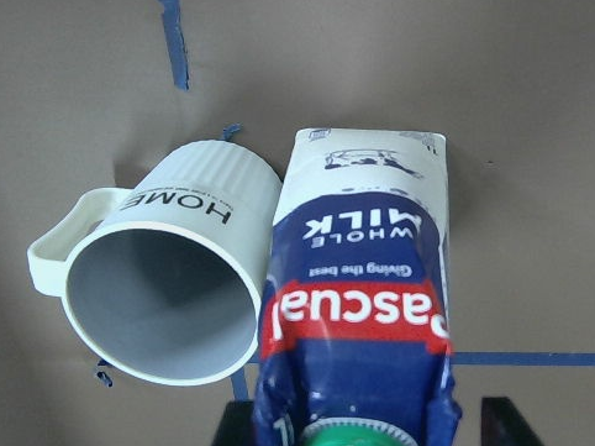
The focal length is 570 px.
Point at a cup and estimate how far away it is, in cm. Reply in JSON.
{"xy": [156, 268], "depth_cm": 30.1}
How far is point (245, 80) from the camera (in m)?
0.283
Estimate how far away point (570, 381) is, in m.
0.352
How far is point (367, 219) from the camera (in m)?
0.172
